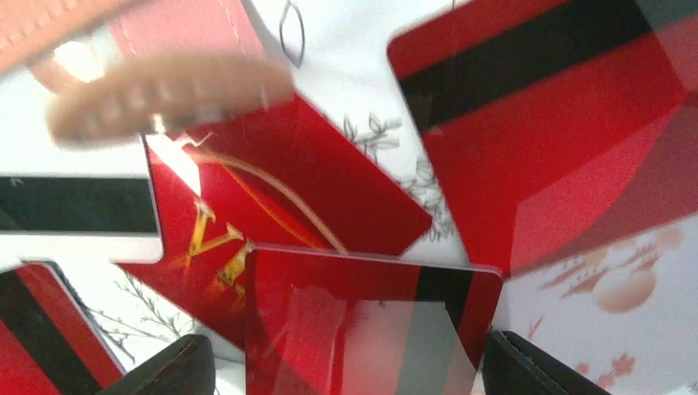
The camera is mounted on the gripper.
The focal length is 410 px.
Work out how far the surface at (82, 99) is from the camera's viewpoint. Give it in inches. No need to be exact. about 3 inches
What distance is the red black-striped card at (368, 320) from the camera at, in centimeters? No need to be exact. about 9 centimeters
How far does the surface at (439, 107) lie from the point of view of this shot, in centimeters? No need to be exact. about 7 centimeters
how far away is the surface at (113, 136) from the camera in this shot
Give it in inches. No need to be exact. about 3 inches
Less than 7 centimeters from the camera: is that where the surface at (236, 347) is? no
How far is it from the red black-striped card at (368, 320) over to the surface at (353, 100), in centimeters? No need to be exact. about 5 centimeters
